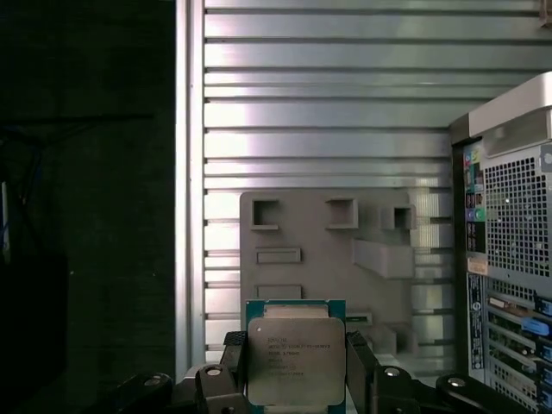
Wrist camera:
Q1. From the grey moulded fixture plate at <320, 251>, how far is point <382, 81>? Use cm. Answer in a sentence.
A1. The direct distance between the grey moulded fixture plate at <320, 251> and point <382, 81> works out to 23.9 centimetres.

Q2. Estimate the camera's range to point <136, 24>. Use cm. Answer in a sentence.
A2. Seen from the camera, point <136, 24> lies at a depth of 128.0 centimetres.

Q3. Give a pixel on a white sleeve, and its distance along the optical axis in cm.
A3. I can't tell, because I don't see any white sleeve.

